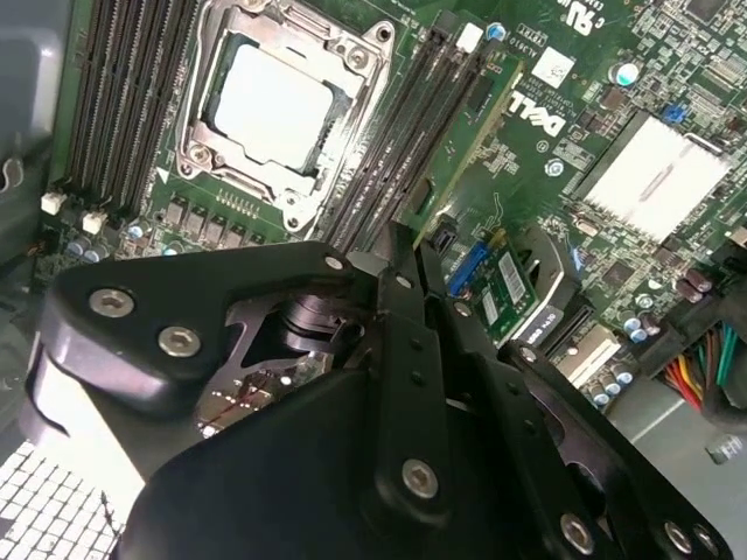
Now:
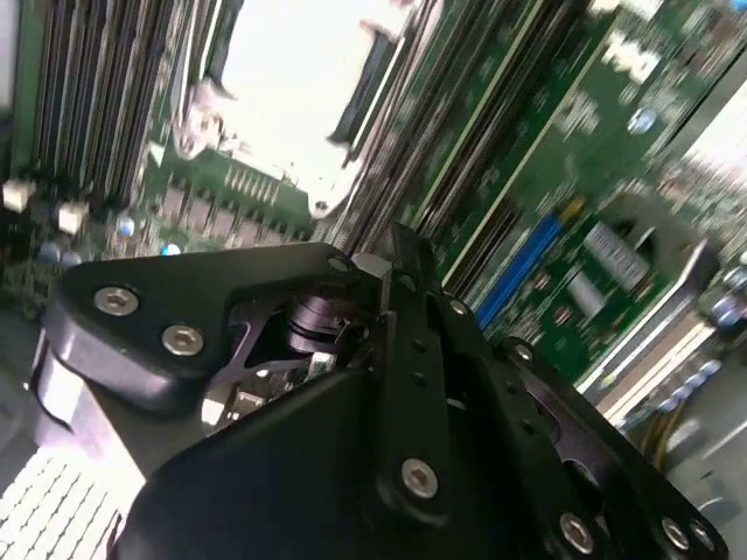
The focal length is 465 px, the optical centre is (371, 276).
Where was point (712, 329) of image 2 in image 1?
[620, 344]
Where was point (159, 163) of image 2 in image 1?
[164, 183]
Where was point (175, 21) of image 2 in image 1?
[181, 74]
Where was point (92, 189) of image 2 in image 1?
[111, 201]
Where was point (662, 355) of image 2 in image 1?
[579, 363]
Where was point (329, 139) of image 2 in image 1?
[299, 171]
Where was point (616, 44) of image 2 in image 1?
[530, 107]
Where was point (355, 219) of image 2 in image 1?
[320, 235]
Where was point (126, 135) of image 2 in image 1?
[139, 160]
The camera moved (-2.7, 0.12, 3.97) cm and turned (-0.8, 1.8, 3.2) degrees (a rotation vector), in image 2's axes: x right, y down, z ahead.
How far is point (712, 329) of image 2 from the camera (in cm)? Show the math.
Match in image 1: (620, 344)
Lens distortion: small
With the camera's turn undone = (620, 344) rotated by (0.8, -1.8, -3.2) degrees = (604, 323)
Shift in x = 604 - 712 = -108 px
Pixels from centre = 604 - 371 = 233 px
Depth = (focal length * move right - pixels from centre * move ahead) / shift = (465 * (-2.7) - 233 * 3.97) / (-108) = (-1255.5 - 925.01) / (-108) = -2180.51 / (-108) = 20.2 cm
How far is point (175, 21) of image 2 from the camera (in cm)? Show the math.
Match in image 1: (181, 74)
Lens distortion: small
With the camera's turn undone = (181, 74) rotated by (0.8, -1.8, -3.2) degrees = (151, 75)
Shift in y = 75 - 21 = 54 px
Pixels from centre = 75 - 276 = -201 px
Depth = (focal length * move down - pixels from centre * move ahead) / shift = (465 * 0.12 - (-201) * 3.97) / 54 = (55.8 - (-797.97)) / 54 = 853.77 / 54 = 15.8 cm
